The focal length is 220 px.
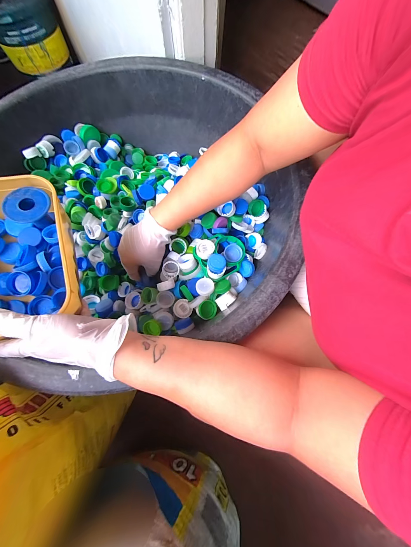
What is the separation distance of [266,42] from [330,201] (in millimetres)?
1639

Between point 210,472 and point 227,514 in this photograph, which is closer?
point 227,514

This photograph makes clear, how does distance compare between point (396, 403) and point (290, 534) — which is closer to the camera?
point (396, 403)

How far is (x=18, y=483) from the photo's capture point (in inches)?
9.03

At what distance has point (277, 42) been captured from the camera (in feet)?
4.105

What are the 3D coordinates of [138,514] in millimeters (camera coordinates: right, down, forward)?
(-92, 331, 304)

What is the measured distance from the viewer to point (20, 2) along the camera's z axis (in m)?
0.836

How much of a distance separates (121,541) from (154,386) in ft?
0.741

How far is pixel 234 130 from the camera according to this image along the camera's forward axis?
12.03 inches

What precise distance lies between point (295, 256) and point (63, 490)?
1.402 feet

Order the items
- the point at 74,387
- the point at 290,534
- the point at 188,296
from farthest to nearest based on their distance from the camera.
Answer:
1. the point at 290,534
2. the point at 188,296
3. the point at 74,387

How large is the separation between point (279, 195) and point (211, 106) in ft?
0.885

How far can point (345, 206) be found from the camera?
20.4 centimetres

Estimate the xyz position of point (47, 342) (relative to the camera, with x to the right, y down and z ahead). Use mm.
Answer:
(-147, 64, 202)

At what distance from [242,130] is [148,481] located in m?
0.570

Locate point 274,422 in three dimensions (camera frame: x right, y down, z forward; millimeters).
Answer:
(62, 135, 202)

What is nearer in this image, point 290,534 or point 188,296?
point 188,296

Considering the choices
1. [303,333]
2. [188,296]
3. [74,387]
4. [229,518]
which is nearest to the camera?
[74,387]

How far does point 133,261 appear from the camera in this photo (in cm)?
37.6

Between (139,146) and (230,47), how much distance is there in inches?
44.84

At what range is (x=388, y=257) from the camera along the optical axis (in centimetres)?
16.2

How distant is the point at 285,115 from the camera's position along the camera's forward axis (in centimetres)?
23.8

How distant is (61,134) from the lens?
1.709 feet
